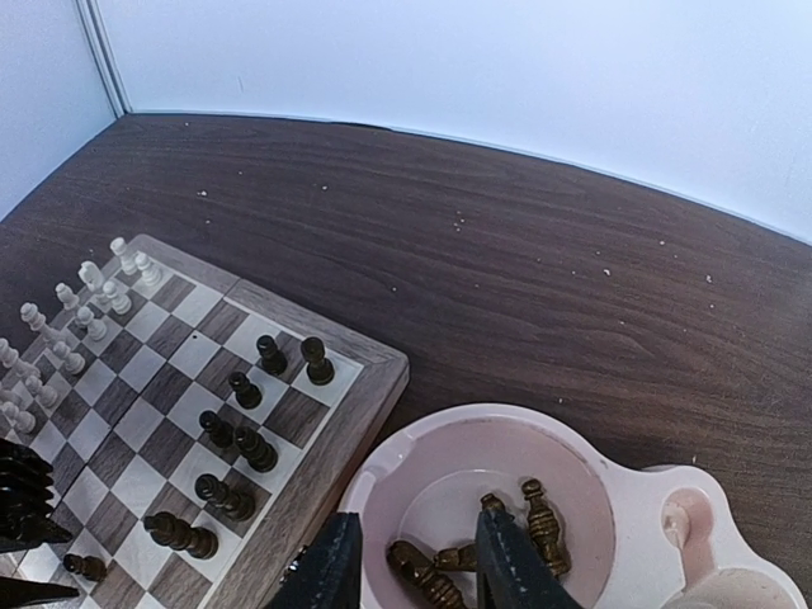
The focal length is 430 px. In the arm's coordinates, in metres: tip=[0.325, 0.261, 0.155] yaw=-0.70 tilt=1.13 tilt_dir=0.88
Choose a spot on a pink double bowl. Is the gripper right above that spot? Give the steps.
Pink double bowl: pixel (652, 538)
Going straight down, the gripper lands at: (426, 573)
Error right in the picture ≈ 0.110 m
Error up in the picture ≈ 0.001 m
Picture right, in the arm's axes = (cos(yaw), sin(yaw)) = (cos(-0.70), sin(-0.70)) = (0.765, -0.644)
Picture up, in the arm's axes = (-sin(yaw), cos(yaw)) = (0.644, 0.765)
Move = error right × picture right + error up × picture up = 0.110 × (0.765, -0.644) + 0.001 × (0.644, 0.765) = (0.085, -0.070) m
New position = tip + move = (0.325, 0.261) + (0.085, -0.070) = (0.410, 0.191) m
Distance to move = √(0.085² + (-0.070)²) = 0.110 m
Lined up (within 0.02 m)? 0.110 ≥ 0.02, so no
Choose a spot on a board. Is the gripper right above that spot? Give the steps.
Board: pixel (122, 438)
Going straight down, the gripper lands at: (426, 573)
Error right in the picture ≈ -0.191 m
Error up in the picture ≈ 0.062 m
Picture right, in the arm's axes = (cos(yaw), sin(yaw)) = (cos(-0.70), sin(-0.70)) = (0.765, -0.644)
Picture up, in the arm's axes = (-sin(yaw), cos(yaw)) = (0.644, 0.765)
Move = error right × picture right + error up × picture up = -0.191 × (0.765, -0.644) + 0.062 × (0.644, 0.765) = (-0.106, 0.170) m
New position = tip + move = (0.325, 0.261) + (-0.106, 0.170) = (0.219, 0.431) m
Distance to move = √((-0.106)² + 0.170²) = 0.200 m
Lined up (within 0.02 m)? 0.200 ≥ 0.02, so no
